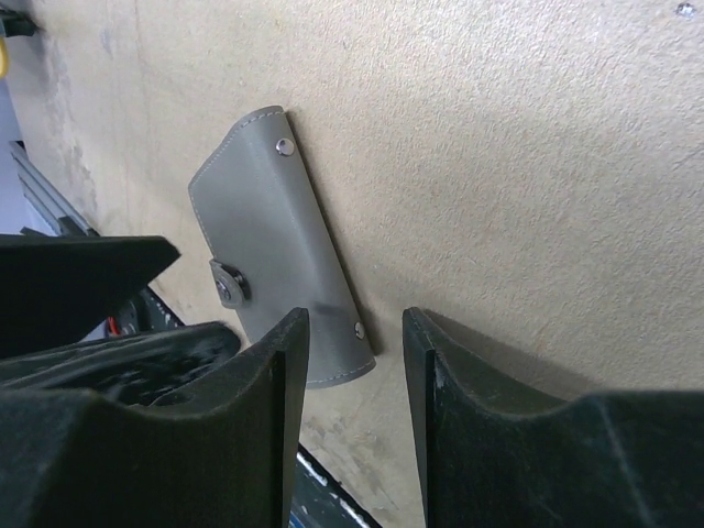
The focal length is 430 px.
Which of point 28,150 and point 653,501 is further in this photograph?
point 28,150

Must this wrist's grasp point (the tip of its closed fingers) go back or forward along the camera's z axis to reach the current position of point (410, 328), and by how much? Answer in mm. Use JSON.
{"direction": "back", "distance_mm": 22}

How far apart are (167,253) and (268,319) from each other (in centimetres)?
5.7

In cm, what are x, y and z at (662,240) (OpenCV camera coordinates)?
(6.6, -0.6, 9.2)

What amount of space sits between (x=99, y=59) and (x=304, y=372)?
10.78 inches

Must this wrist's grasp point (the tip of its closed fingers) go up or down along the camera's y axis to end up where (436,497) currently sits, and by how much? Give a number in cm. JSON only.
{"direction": "down", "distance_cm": 3.0}

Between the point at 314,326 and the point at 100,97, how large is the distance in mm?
256

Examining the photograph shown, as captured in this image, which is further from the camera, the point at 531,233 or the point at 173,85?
the point at 173,85

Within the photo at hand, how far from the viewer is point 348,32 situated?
0.438 feet

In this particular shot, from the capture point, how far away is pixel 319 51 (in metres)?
0.144

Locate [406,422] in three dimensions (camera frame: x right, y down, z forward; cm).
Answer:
(1.9, 6.1, 17.3)

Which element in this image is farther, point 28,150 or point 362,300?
point 28,150

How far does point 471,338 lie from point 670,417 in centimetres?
10.5

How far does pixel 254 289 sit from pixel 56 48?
0.988 feet

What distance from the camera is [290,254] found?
0.535ft

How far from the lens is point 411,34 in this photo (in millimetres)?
119

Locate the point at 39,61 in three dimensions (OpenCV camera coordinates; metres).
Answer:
(-0.282, -0.184, 0.376)

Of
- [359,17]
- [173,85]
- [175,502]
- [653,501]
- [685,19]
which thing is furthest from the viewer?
[173,85]

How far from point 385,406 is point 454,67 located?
12.9 centimetres

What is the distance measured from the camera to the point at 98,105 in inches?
12.10

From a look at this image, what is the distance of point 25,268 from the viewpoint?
6.46 inches

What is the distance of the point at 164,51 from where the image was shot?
0.711ft

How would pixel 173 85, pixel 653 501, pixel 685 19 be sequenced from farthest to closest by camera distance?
pixel 173 85
pixel 685 19
pixel 653 501

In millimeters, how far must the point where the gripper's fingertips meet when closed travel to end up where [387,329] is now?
20

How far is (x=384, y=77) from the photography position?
0.425ft

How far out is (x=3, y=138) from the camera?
55.8cm

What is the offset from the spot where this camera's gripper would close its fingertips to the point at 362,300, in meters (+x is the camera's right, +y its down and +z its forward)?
(0.002, -0.004, 0.019)
